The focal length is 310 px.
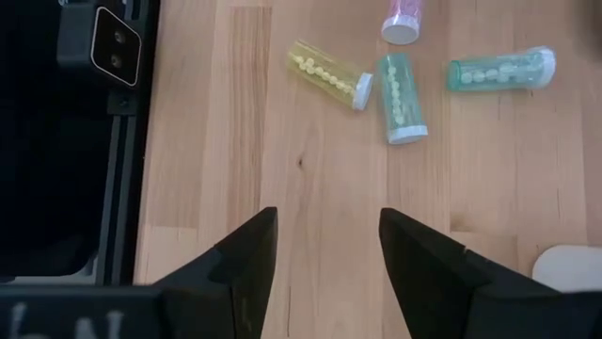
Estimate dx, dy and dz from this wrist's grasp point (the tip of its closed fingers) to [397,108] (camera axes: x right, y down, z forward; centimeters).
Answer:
(5.6, -5.9, 10.1)

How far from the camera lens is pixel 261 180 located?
231 mm

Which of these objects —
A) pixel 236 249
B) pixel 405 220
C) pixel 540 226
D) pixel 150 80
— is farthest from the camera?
pixel 150 80

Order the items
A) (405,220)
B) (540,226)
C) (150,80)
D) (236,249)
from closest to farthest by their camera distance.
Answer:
(236,249), (405,220), (540,226), (150,80)

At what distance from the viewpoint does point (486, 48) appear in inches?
9.15

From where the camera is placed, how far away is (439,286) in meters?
0.069

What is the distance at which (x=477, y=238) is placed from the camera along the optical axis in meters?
0.218

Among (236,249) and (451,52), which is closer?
(236,249)

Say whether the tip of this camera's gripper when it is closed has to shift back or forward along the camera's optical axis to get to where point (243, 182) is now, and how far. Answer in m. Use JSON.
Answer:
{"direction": "forward", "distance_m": 0.122}

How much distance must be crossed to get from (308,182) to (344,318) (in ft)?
0.330

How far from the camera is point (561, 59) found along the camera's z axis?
0.228 m

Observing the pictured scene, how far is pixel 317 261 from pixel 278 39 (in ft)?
0.569

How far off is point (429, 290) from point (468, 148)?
183 mm

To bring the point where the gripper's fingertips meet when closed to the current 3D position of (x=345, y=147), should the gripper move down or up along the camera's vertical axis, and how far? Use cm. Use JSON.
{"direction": "up", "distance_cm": 3.4}

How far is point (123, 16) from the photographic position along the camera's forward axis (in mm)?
239

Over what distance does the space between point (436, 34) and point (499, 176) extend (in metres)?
0.117

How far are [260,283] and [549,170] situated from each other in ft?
0.776

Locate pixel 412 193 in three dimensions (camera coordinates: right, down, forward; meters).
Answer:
(0.082, 0.019, 0.224)

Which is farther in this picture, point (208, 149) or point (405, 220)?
point (208, 149)

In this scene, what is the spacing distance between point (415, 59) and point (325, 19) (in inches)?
3.02

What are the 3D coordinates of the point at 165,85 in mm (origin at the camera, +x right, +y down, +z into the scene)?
(-108, -66, 244)

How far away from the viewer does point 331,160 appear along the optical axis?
0.230 m

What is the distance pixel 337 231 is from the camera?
224 millimetres

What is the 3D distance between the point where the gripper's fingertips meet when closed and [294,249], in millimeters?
123

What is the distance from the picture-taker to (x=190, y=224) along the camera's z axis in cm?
23.1

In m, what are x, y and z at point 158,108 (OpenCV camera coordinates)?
(-0.113, -0.047, 0.242)

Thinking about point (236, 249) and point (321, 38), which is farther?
point (321, 38)
